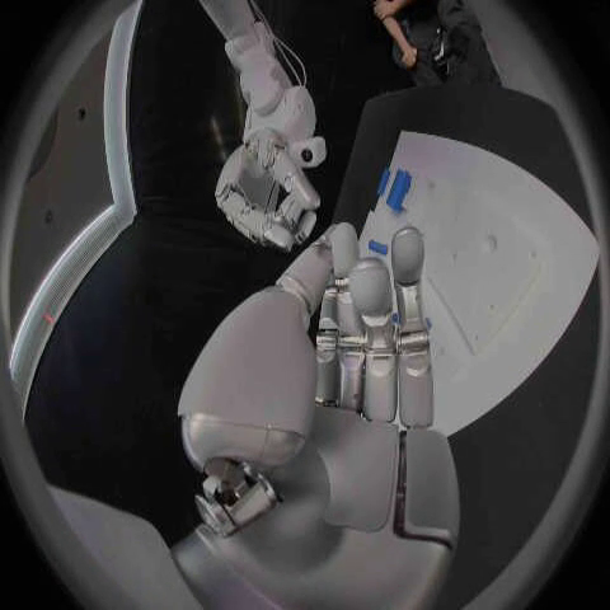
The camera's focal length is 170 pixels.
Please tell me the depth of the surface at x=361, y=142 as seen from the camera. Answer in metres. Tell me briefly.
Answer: 0.472 meters.
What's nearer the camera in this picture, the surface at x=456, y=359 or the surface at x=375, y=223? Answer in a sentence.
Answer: The surface at x=456, y=359 is nearer the lens.
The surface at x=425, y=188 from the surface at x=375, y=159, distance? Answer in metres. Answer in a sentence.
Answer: They're about 0.236 meters apart.
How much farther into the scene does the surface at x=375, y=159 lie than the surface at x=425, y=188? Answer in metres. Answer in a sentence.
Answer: The surface at x=375, y=159 sits 0.168 meters further back.
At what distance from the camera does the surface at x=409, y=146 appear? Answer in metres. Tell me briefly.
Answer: About 0.239 meters from the camera.
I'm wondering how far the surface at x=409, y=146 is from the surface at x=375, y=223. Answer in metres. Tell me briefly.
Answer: Around 0.156 meters.
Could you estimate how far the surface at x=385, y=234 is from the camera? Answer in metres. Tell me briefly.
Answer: About 0.319 meters.
